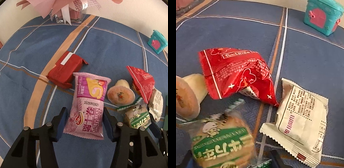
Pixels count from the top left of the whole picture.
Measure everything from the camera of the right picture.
Seen from the camera, the red foil pouch near (x=237, y=73) lies at a depth of 111 mm.
Seen from the camera, the green cracker packet near (x=223, y=149) lies at a depth of 90 mm.
Seen from the camera, the white sachet near (x=300, y=123) lies at a depth of 121 mm.
Seen from the camera, point (x=202, y=62) lies at a depth of 127 mm.
Seen from the camera, point (x=190, y=38) lies at a depth of 215 mm.
Seen from the camera, point (x=226, y=113) lies at a depth of 112 mm.
